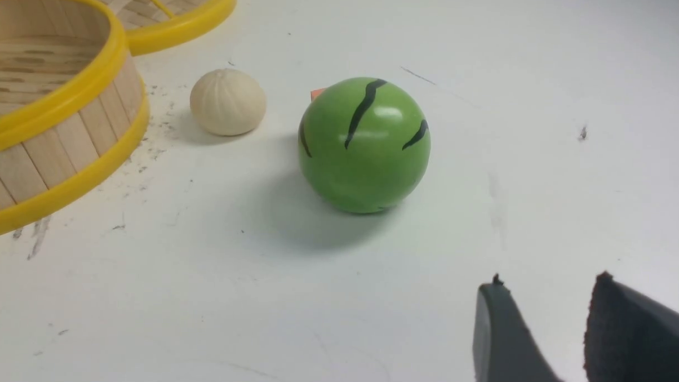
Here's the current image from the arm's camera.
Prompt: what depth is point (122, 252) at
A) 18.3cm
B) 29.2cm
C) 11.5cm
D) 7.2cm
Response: B

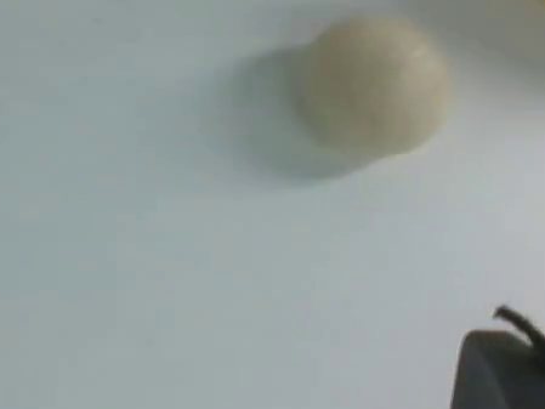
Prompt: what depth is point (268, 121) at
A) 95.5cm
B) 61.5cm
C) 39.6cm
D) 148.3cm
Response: C

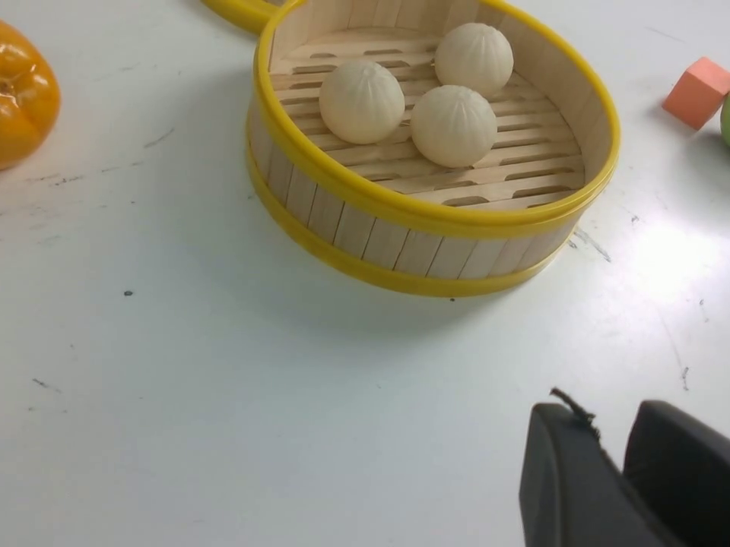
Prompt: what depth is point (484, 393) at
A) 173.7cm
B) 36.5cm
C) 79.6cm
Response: B

